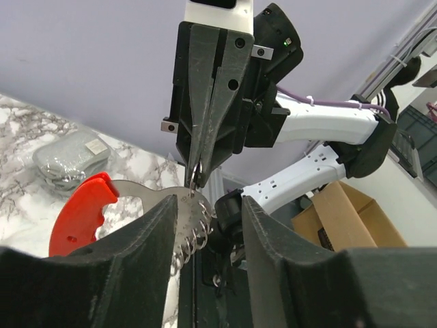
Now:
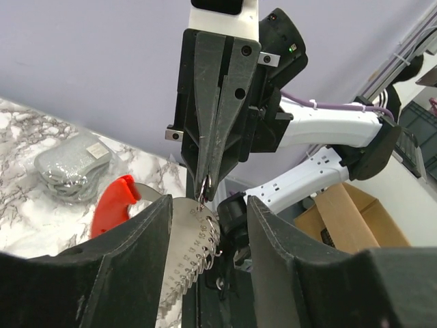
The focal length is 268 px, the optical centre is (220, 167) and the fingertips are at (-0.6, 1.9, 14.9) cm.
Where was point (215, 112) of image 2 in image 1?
[208, 102]
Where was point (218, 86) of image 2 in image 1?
[212, 77]
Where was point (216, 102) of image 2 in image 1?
[209, 92]
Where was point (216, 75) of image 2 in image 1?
[209, 66]
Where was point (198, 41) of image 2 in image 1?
[193, 33]
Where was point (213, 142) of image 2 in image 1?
[205, 131]
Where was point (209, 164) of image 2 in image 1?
[201, 151]
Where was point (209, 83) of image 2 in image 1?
[203, 74]
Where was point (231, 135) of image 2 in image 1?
[225, 126]
